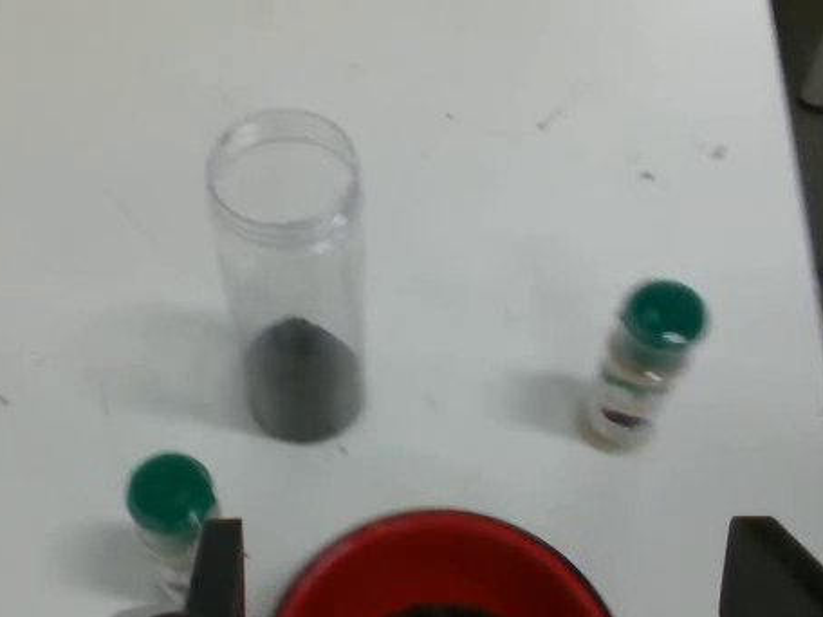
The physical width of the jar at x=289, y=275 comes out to 0.059 meters.
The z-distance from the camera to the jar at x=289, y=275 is 0.443 meters.
